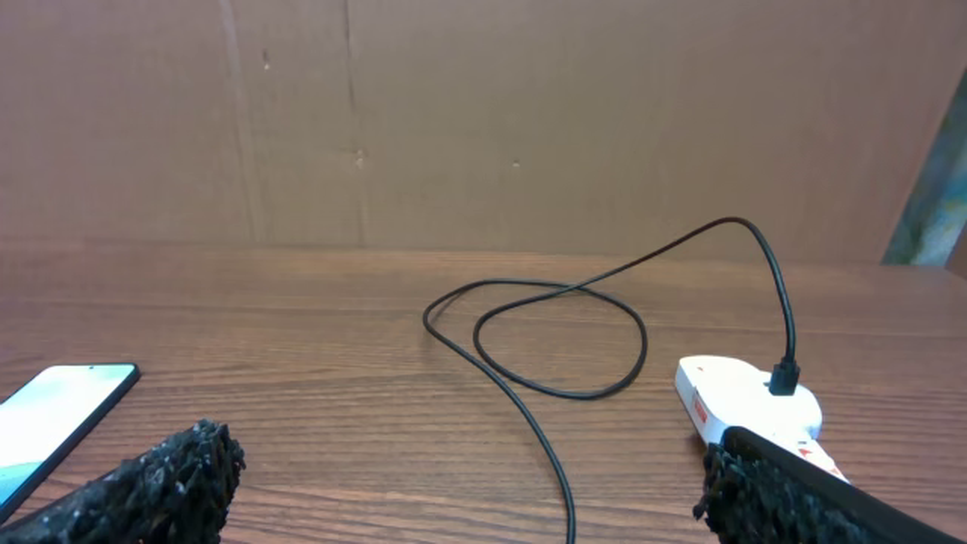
How much approach distance remains between the fingertips and the phone?
a) 20.4 cm
b) 84.9 cm
c) 173.3 cm
d) 41.6 cm
a) 20.4 cm
L/R offset to the phone from the tips?
a) left 30.9 cm
b) right 30.9 cm
a) left 30.9 cm
